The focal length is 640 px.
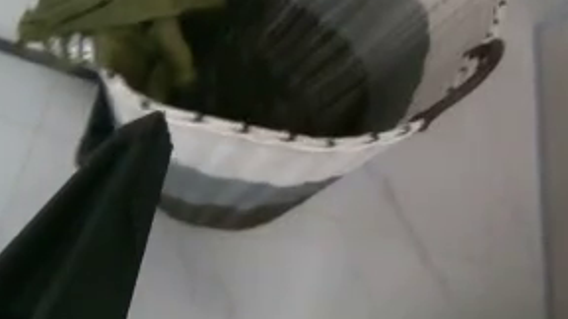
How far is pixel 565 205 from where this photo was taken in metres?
1.229

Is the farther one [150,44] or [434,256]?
[434,256]

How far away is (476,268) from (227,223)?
1.667 feet

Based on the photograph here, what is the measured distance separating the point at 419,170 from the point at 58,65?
63.7 cm

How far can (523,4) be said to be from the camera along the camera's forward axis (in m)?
1.442

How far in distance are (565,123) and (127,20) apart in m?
1.054

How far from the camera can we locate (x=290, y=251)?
103.5cm

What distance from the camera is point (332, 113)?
103.4 centimetres

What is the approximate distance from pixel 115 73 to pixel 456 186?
81.8cm

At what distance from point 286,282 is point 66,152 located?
1.246ft

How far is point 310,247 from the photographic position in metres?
1.052

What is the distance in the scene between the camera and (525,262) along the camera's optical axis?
1.218 m

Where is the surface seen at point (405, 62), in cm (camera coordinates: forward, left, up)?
(91.4, -17.7, 14.2)

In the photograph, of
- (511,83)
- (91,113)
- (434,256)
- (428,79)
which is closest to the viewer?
(428,79)

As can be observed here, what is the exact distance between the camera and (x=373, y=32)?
3.215 ft

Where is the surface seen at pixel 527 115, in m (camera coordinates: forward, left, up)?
(1.354, -0.536, 0.098)

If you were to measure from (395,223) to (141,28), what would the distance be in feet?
2.277

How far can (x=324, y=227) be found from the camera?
1.071 metres

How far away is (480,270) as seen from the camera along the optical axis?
1.168m

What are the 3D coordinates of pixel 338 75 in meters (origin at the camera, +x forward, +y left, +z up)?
(1.033, -0.089, 0.136)

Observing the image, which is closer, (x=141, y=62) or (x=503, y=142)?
(x=141, y=62)

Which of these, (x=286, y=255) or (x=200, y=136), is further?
(x=286, y=255)

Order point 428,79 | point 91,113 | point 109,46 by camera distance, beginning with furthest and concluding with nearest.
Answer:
point 91,113 > point 428,79 > point 109,46
